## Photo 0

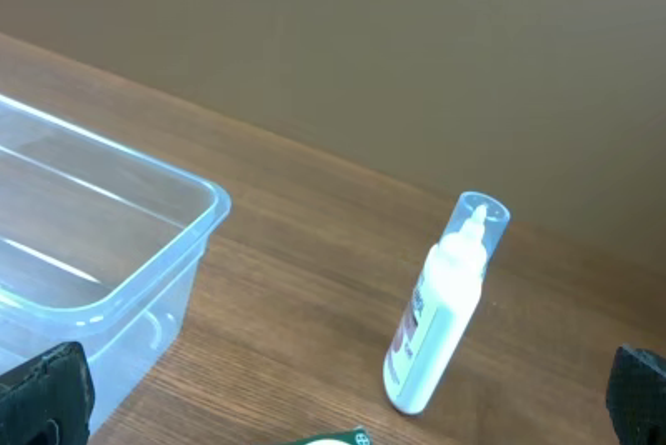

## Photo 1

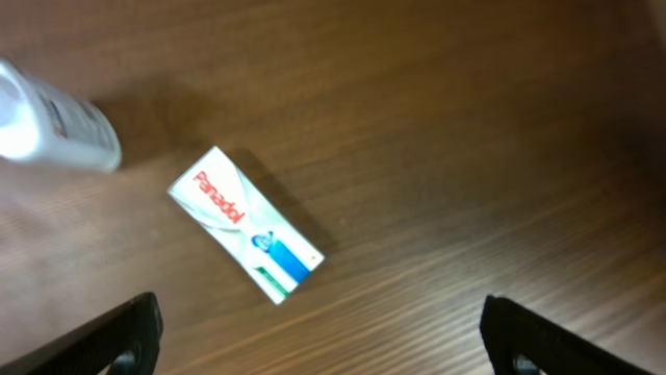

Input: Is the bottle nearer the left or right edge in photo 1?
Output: left
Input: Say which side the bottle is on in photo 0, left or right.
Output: right
